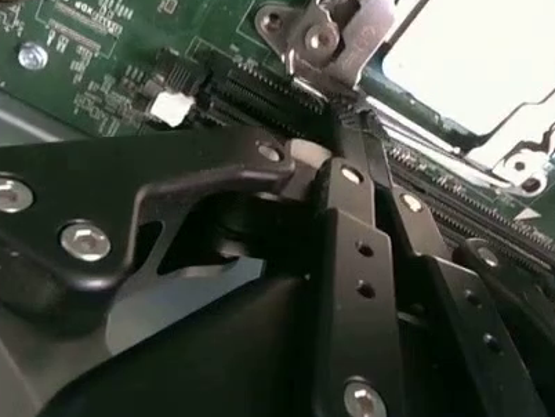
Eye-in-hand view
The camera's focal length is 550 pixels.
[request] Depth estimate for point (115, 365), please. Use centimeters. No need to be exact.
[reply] 6 centimeters
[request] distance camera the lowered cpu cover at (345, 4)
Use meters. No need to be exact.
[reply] 0.13 meters
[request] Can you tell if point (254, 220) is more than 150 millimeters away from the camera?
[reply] no
